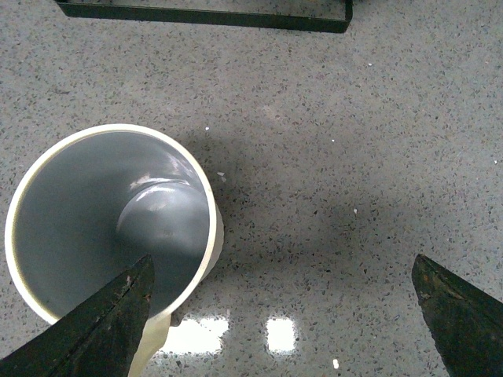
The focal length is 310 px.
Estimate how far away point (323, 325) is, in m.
0.207
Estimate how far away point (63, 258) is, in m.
0.142
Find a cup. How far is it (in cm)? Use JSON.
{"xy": [109, 228], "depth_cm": 20.1}
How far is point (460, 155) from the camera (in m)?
0.233
